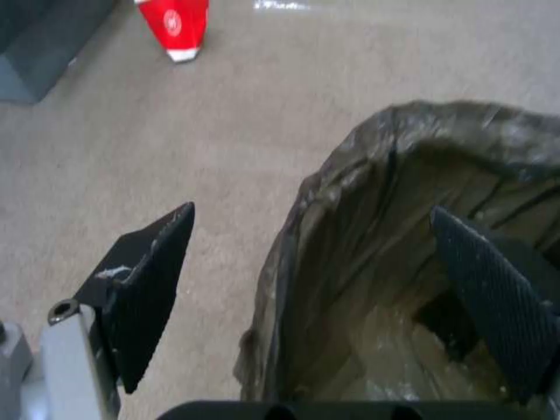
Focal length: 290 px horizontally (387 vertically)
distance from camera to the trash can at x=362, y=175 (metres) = 0.180
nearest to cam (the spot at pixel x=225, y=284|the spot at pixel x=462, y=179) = spot at pixel x=462, y=179
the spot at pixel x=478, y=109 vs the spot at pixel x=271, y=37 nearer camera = spot at pixel x=478, y=109
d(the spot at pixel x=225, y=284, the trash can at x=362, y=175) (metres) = 0.256
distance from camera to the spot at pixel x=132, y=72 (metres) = 0.605
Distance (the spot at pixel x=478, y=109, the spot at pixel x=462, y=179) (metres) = 0.036
